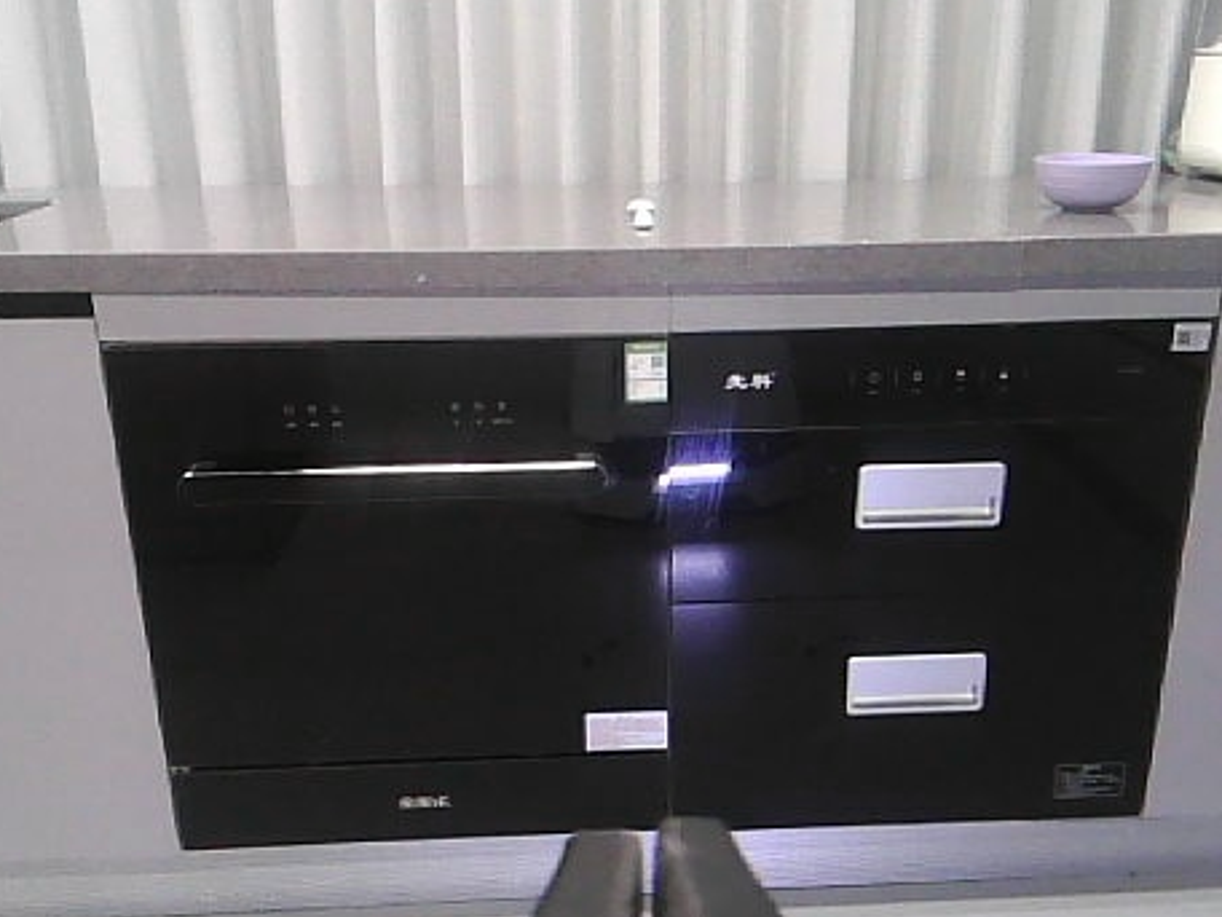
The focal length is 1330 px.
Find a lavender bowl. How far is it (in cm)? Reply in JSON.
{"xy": [1097, 175], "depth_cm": 149.2}
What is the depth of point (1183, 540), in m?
1.515
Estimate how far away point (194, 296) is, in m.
1.341
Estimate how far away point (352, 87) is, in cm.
191.1
